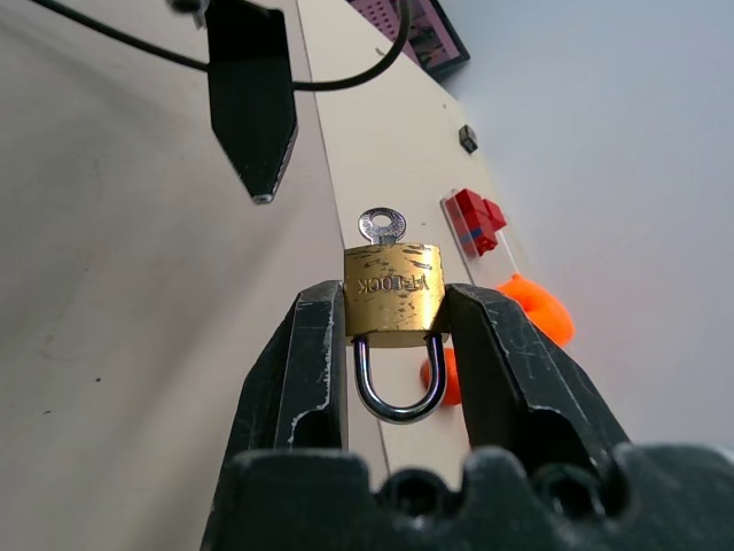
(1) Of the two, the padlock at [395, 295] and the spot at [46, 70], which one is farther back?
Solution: spot at [46, 70]
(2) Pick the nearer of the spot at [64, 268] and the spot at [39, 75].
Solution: spot at [64, 268]
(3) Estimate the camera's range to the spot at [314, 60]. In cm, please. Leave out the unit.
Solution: 47
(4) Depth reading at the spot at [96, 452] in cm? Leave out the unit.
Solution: 17
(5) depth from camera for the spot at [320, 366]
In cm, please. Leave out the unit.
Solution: 7
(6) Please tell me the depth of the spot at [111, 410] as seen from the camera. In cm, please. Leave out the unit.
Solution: 18
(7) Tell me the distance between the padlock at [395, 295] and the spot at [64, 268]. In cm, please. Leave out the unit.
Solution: 16
